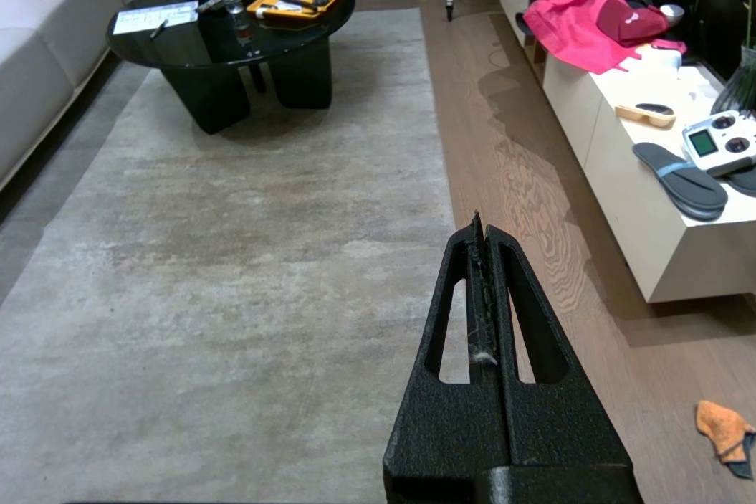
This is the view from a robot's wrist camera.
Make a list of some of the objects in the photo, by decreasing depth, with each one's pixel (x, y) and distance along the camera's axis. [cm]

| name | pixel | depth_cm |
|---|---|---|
| black coffee table | [201, 59] | 154.7 |
| pink cloth | [568, 29] | 153.9 |
| gray slipper | [696, 194] | 102.8 |

